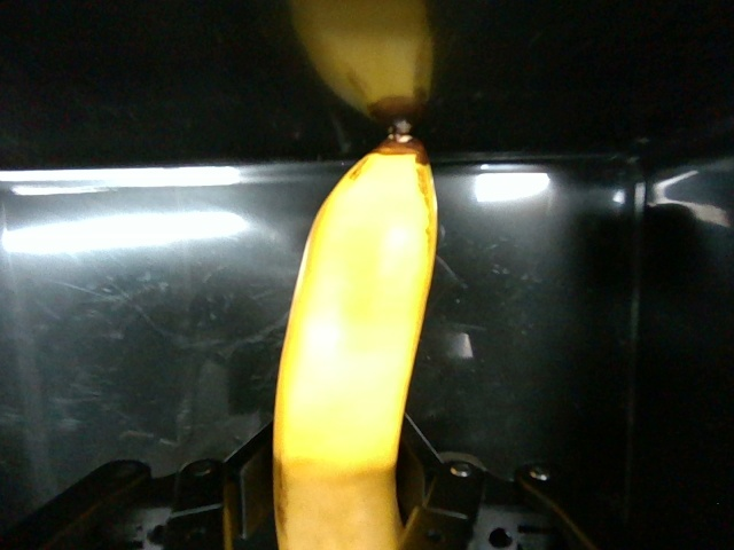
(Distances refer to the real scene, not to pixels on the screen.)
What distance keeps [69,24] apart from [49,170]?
0.328 ft

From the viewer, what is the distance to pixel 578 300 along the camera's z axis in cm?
15.6

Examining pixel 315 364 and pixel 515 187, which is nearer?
pixel 315 364

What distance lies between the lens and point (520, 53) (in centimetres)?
8.7

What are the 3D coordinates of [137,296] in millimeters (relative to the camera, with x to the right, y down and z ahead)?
(-84, 6, 159)

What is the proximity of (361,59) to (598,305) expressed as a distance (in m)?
0.119

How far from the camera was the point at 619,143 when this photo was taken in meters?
0.144

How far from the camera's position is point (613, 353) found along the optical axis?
6.20 inches

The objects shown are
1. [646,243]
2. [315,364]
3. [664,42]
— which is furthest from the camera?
[646,243]

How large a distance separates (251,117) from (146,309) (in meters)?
0.085

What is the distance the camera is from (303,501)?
0.374 ft

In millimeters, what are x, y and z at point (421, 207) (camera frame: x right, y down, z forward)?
(13, -18, 111)

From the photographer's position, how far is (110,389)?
6.39 inches

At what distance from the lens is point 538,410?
0.526ft

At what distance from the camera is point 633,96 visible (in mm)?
108

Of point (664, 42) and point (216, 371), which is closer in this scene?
point (664, 42)

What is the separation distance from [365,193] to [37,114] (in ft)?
0.277
